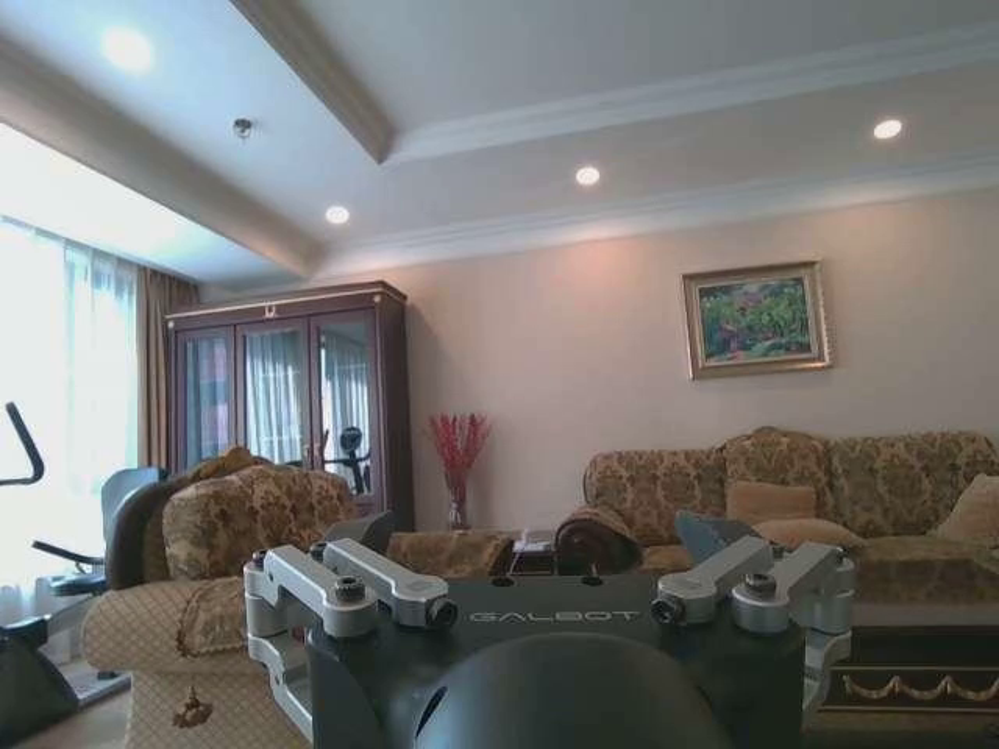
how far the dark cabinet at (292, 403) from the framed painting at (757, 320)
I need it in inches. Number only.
111.8
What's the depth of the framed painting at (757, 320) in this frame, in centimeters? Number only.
360.0
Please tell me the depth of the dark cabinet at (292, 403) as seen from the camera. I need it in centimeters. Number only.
377.7
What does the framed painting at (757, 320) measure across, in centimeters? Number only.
76.7
